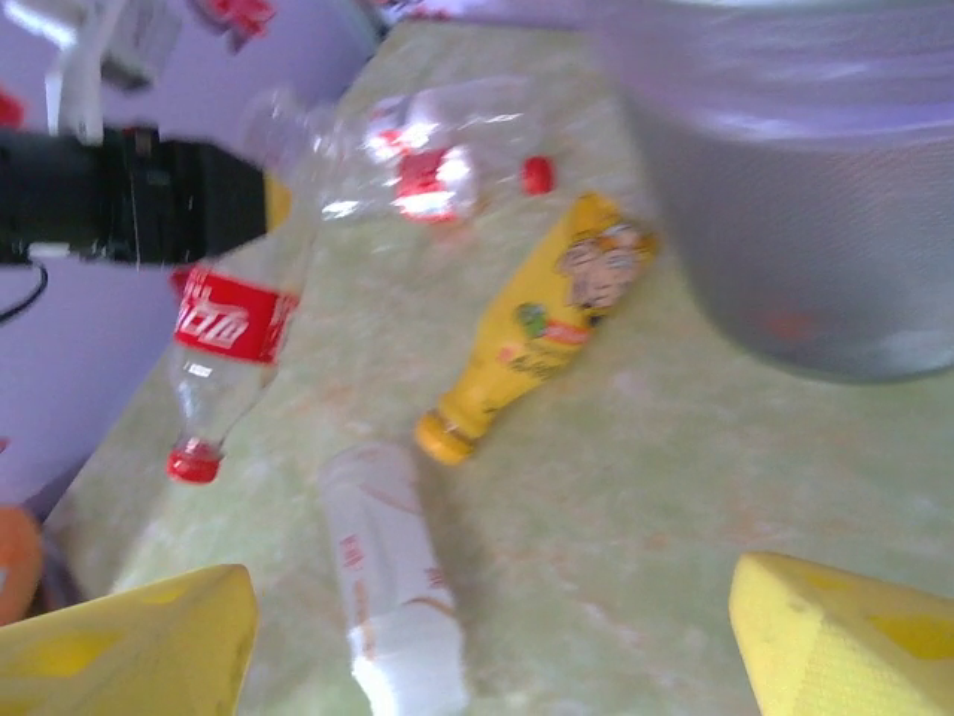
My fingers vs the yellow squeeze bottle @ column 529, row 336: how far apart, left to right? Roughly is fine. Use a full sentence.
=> The left-right offset of the yellow squeeze bottle @ column 529, row 336 with respect to the end effector is 1 in right.
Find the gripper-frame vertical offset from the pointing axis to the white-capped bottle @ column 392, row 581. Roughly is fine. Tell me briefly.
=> It's 8 in down in the gripper's frame.
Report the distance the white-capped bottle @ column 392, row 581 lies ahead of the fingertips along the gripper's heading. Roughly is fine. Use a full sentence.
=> The axial distance from the jaws to the white-capped bottle @ column 392, row 581 is 8 in.
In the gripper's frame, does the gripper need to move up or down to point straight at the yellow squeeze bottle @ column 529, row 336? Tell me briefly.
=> You'd move down.
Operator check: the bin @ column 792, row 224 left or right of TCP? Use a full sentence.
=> Relative to the end effector, the bin @ column 792, row 224 falls on the right.
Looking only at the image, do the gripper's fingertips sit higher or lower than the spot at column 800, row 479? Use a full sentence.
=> In the image, the gripper's fingertips appear lower than the spot at column 800, row 479.
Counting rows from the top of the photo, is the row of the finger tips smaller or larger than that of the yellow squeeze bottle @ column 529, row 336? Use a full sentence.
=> The row number is larger for the finger tips.
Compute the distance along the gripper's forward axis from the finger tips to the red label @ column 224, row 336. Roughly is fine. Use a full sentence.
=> The forward offset of the red label @ column 224, row 336 from the gripper's fingertips along the tool axis is 10 in.
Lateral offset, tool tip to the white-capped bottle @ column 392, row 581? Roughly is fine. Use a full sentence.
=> The side offset from the fingertips to the white-capped bottle @ column 392, row 581 works out to 2 in left.
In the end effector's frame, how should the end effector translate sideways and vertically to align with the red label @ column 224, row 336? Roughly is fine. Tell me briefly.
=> Move 6 in left and 2 in down.
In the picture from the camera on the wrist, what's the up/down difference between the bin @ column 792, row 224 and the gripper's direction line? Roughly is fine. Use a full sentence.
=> The up/down move of the end effector in its own frame that lines it up with the bin @ column 792, row 224 is 1 in up.
